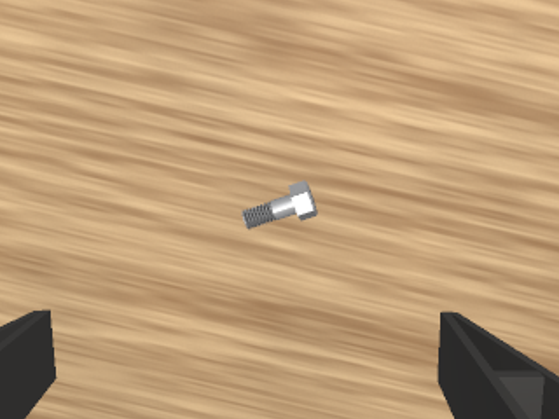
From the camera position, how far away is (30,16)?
19.2 cm

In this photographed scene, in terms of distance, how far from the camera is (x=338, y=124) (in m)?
0.194

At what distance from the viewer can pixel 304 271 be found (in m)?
0.206

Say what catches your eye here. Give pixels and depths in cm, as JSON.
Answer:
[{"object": "bolt", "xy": [283, 206], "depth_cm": 19.1}]

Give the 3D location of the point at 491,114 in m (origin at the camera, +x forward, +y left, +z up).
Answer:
(0.190, -0.079, 0.036)

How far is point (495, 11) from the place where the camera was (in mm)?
182

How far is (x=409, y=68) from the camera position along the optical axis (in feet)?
0.616

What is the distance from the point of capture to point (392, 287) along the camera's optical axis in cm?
20.6

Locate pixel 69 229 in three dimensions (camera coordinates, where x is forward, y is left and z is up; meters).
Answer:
(0.208, 0.084, -0.008)

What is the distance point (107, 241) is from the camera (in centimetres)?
20.8

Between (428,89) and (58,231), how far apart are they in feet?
0.508

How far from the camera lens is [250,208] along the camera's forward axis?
0.664ft
